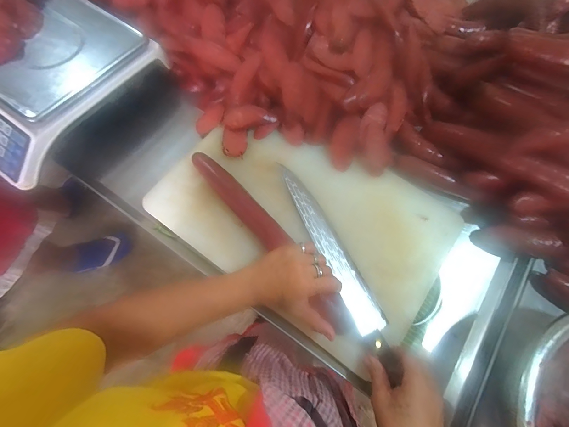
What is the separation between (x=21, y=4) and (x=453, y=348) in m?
0.886

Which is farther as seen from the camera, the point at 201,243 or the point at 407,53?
the point at 407,53

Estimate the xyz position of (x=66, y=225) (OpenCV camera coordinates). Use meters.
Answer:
(-1.058, 0.060, 1.401)

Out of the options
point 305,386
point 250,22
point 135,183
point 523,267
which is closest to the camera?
point 305,386

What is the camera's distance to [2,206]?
729 mm

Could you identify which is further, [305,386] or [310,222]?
[310,222]

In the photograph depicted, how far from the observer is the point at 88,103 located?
46.7 centimetres

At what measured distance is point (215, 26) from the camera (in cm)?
50.2

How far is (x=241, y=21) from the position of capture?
0.490 metres

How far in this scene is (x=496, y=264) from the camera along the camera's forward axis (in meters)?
0.427

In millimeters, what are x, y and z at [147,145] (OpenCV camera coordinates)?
(-297, -148, 621)

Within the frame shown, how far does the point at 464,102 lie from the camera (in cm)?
49.9

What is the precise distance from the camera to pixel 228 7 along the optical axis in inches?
19.35

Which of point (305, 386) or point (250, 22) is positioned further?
point (250, 22)

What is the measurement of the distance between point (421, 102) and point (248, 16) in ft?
1.120

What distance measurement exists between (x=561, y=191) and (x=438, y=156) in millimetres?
169

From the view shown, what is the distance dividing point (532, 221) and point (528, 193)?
47 millimetres

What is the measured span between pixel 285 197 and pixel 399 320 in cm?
24.7

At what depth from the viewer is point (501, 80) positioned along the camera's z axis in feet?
1.524

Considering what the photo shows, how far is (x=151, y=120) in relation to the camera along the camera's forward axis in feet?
1.960

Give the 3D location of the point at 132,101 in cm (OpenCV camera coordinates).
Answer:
(-28.9, -21.4, 54.7)

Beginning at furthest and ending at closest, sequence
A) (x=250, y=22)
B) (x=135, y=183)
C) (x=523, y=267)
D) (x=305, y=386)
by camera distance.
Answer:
(x=135, y=183)
(x=250, y=22)
(x=523, y=267)
(x=305, y=386)

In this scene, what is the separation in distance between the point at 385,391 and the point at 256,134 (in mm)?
424
